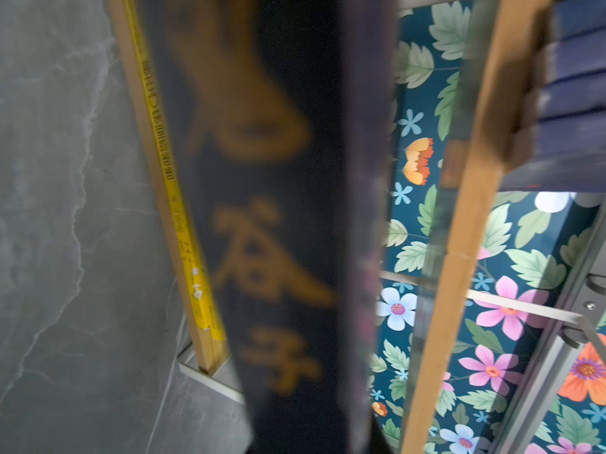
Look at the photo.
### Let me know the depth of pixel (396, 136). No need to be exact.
35 centimetres.

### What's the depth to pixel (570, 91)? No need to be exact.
6 centimetres.

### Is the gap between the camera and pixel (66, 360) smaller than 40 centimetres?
Yep.

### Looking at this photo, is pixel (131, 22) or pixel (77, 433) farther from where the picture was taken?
Pixel (77, 433).

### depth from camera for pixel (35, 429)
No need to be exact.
16 centimetres.

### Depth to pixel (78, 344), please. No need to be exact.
17 centimetres.

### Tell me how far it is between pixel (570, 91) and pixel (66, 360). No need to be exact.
26 centimetres.

